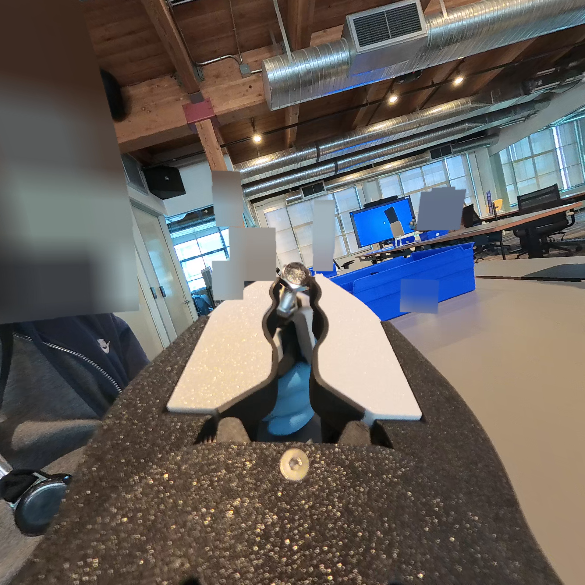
**Based on this photo, what's the distance between the point at (47, 513) and the point at (199, 298)?
a: 4.7 m
b: 1.8 m
c: 1.1 m
d: 2.9 m**
a: 4.7 m

**camera distance: the point at (47, 513) less than the point at (338, 413)?
a: No
b: Yes**
a: No

**From where the camera stands, is the point at (167, 108) or the point at (164, 219) closer?
a: the point at (167, 108)
b: the point at (164, 219)**
a: the point at (167, 108)

